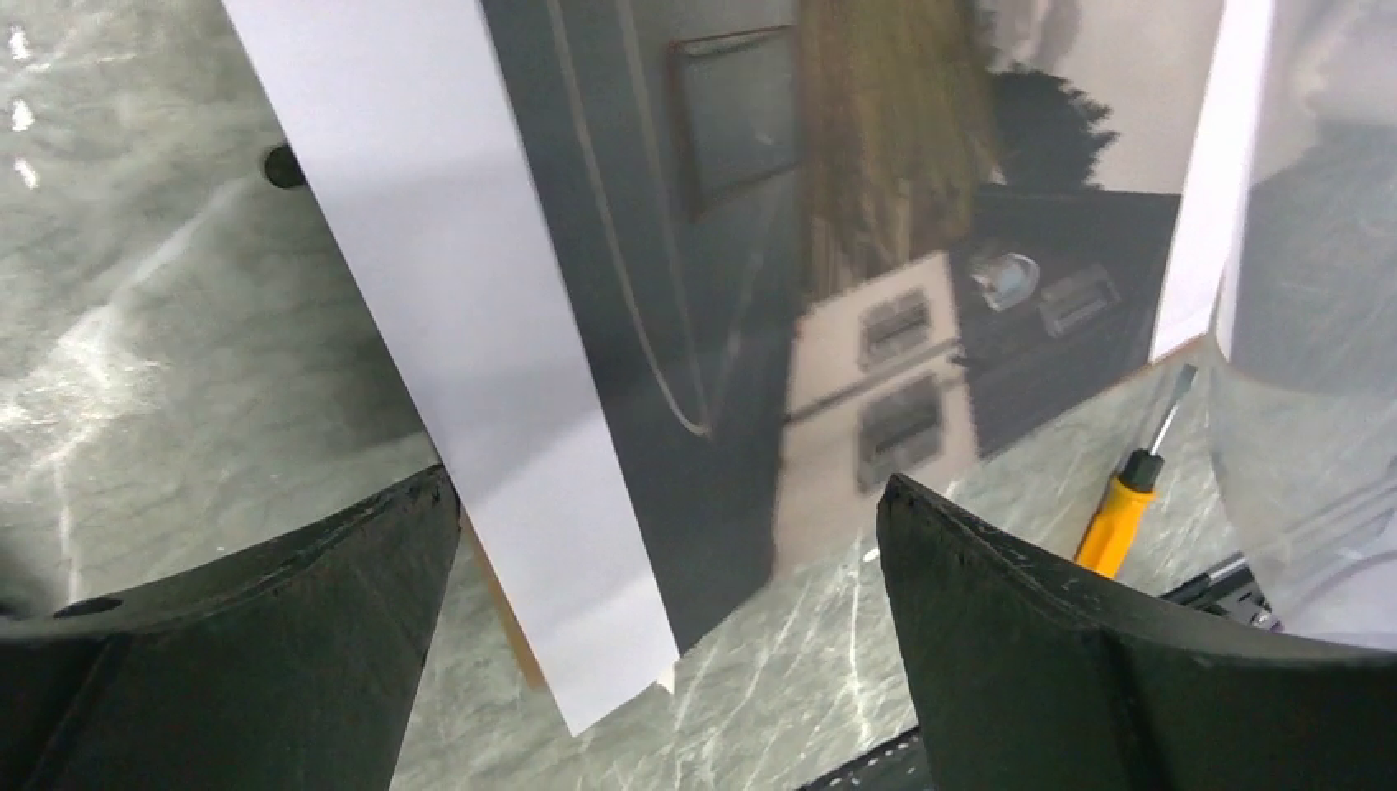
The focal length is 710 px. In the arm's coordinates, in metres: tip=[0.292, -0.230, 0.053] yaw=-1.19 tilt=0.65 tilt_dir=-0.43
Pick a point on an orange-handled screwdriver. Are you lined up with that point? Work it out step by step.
Orange-handled screwdriver: pixel (1121, 503)
Where the gripper would land, going straight down: (603, 413)
Gap right in the image ≈ 0.246 m
Gap up in the image ≈ -0.102 m
Image right, in the arm's axes = (cos(yaw), sin(yaw)) = (cos(-1.19), sin(-1.19)) = (0.372, -0.928)
Image up, in the arm's axes = (-sin(yaw), cos(yaw)) = (0.928, 0.372)
Move = gap right × image right + gap up × image up = 0.246 × (0.372, -0.928) + (-0.102) × (0.928, 0.372) = (-0.003, -0.266) m
New position = tip + move = (0.292, -0.230) + (-0.003, -0.266) = (0.289, -0.496) m
Distance to move = √((-0.003)² + (-0.266)²) = 0.266 m
Lined up (within 0.02 m)? 0.266 ≥ 0.02, so no
